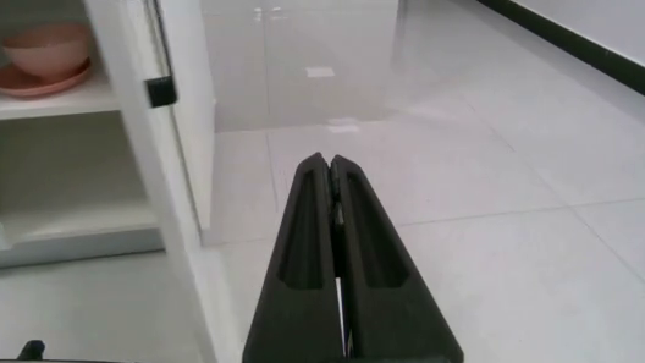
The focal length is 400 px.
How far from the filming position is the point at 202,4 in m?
1.060

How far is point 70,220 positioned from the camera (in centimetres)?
81.9

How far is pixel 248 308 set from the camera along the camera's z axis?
2.593 feet

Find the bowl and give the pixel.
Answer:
(44,48)

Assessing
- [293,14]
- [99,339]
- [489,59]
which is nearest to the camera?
[99,339]

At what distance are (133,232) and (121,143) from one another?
265mm

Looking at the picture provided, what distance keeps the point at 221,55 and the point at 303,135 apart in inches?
13.45

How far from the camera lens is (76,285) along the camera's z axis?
2.702ft

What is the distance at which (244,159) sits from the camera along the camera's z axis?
3.728 ft

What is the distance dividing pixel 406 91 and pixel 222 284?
943mm

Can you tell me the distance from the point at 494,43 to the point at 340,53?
0.839 metres

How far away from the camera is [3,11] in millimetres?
910

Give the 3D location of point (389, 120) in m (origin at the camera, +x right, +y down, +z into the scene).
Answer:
(0.212, -0.195, 1.286)

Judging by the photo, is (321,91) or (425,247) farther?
(321,91)

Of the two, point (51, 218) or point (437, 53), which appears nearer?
point (51, 218)

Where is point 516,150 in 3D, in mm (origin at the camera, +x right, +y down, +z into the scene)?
(561, -88, 1180)

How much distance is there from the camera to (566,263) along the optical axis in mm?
891

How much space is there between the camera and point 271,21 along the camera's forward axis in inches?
44.64
